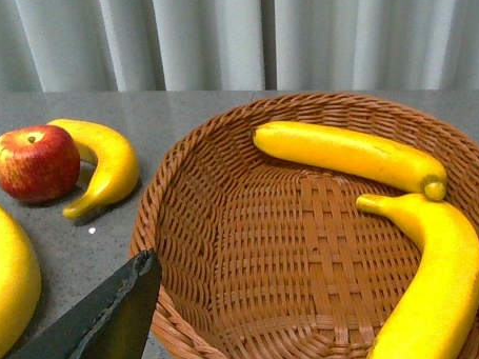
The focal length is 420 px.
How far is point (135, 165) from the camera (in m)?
0.41
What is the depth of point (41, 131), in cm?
37.7
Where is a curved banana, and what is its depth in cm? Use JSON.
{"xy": [430, 296], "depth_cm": 22.8}
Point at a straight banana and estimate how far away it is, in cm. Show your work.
Pixel: (351, 155)
Edges: (346, 173), (358, 132)
Size in pixels = sqrt((358 - 346)**2 + (173 - 132)**2) = 43 px
Real size ~ 3.9 cm
Depth = focal length * real size / size in pixels = 420 * 3.9 / 43 = 38.1 cm
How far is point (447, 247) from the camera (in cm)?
26.1
